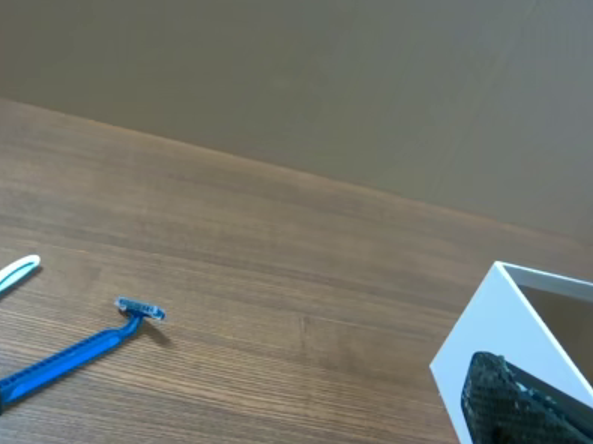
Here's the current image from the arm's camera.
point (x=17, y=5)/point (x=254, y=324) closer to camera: point (x=254, y=324)
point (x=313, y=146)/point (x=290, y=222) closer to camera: point (x=290, y=222)
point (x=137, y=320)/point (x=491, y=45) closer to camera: point (x=137, y=320)
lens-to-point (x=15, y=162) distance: 45.2 centimetres
